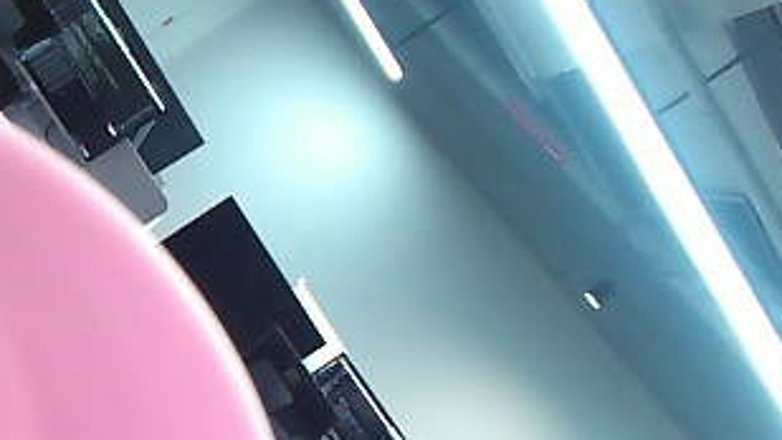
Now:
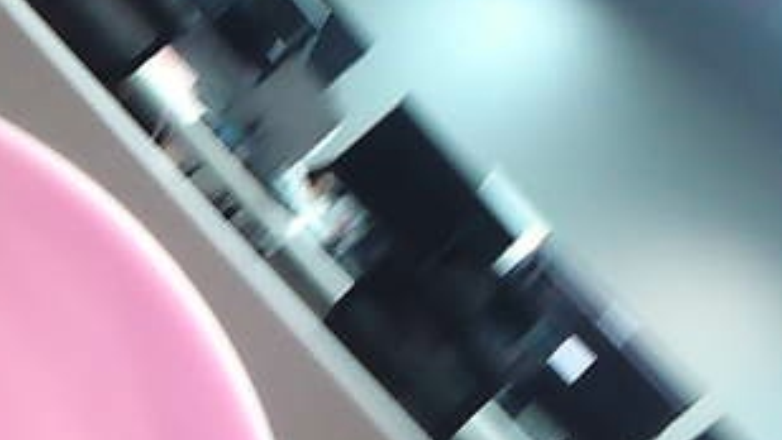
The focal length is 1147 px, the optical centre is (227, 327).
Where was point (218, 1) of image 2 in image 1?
[63, 72]
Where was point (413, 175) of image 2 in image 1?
[228, 271]
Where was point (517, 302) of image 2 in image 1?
[316, 406]
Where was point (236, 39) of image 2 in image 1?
[71, 113]
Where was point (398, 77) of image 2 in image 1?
[221, 178]
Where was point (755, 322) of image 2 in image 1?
out of view
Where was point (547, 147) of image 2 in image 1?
[354, 264]
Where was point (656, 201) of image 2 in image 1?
[446, 328]
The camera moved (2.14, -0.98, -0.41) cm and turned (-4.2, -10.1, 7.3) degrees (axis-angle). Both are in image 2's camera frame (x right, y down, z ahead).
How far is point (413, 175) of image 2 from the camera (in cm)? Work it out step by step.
In image 1: (228, 271)
Lens distortion: small
Corrected for the turn = (228, 271) rotated by (4.2, 10.1, -7.3) degrees = (420, 172)
Parallax in x = 420 - 413 = 7 px, too small to triangulate
Depth by eye ~ 334.8 cm
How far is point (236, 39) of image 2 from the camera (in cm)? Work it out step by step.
In image 1: (71, 113)
Lens distortion: small
Corrected for the turn = (71, 113) rotated by (4.2, 10.1, -7.3) degrees = (241, 36)
Parallax in x = 241 - 236 = 5 px, too small to triangulate
Depth by eye ~ 369.3 cm
